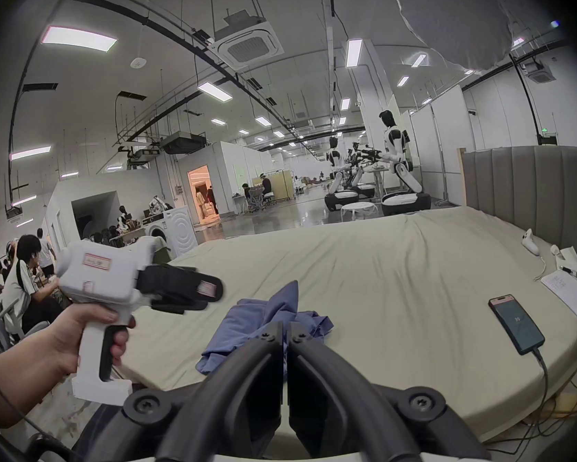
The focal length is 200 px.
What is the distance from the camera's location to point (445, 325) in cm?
25.7

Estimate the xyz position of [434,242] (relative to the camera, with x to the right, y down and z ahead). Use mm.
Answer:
(541, 36, 594)

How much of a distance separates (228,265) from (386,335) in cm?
71.6

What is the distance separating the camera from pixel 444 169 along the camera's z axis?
2590 mm

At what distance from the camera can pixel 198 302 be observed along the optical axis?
21.7 cm

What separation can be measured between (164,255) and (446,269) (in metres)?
2.507

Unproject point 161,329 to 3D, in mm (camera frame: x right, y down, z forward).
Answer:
(-350, 268, 418)

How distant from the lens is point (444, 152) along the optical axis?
244.3 centimetres

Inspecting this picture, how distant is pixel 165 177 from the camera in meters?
6.862

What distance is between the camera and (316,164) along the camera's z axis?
7.876 metres

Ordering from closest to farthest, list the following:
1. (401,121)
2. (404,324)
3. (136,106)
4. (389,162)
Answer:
1. (404,324)
2. (389,162)
3. (401,121)
4. (136,106)

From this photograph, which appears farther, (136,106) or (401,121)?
(136,106)

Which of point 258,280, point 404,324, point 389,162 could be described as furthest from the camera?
point 389,162

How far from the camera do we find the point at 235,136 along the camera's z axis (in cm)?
832.7

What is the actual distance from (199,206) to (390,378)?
8.729m

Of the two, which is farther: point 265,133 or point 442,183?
point 265,133

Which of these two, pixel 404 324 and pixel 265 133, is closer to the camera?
pixel 404 324

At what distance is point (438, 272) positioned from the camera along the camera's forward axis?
421 millimetres

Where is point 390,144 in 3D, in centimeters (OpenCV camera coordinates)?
(139.1, -118.7, 228.3)

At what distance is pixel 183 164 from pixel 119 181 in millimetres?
2888

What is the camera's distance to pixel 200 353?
1.085ft

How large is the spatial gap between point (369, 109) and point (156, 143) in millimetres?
7577

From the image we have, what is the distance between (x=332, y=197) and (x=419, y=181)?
212.1cm
